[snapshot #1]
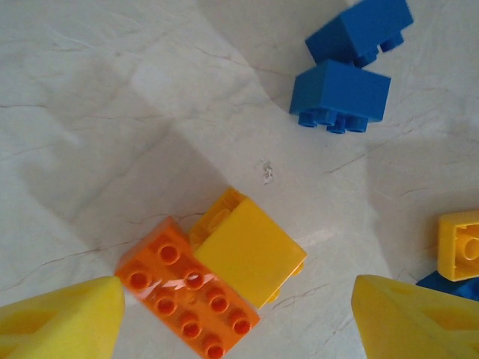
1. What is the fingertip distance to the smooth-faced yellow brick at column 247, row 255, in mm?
27 millimeters
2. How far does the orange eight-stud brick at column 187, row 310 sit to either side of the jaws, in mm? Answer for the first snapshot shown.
Left by 22 millimeters
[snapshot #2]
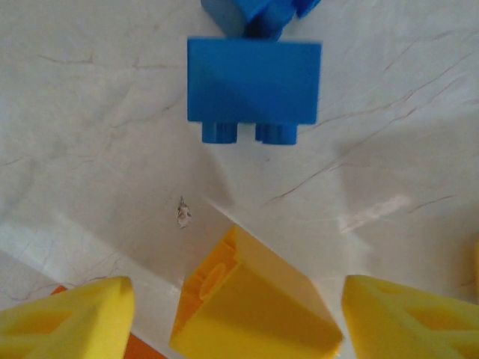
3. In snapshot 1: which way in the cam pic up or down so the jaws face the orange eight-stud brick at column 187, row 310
Down
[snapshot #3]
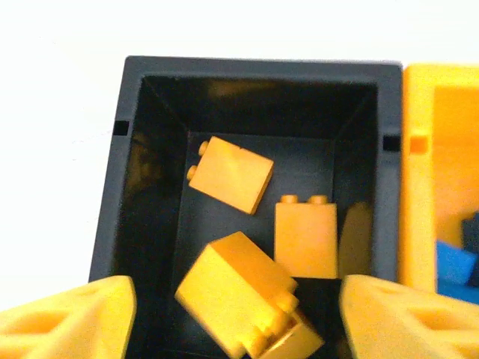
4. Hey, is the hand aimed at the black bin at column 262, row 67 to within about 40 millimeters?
No
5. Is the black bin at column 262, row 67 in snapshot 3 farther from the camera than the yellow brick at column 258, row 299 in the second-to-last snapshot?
Yes
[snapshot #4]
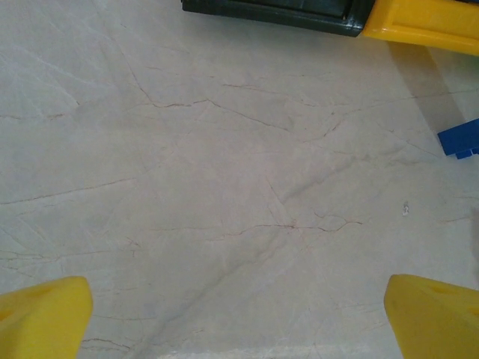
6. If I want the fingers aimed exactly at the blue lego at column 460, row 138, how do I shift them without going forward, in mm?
Right by 165 millimeters; up by 6 millimeters
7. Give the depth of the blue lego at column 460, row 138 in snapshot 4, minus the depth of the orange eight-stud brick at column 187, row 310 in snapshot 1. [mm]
85 millimeters
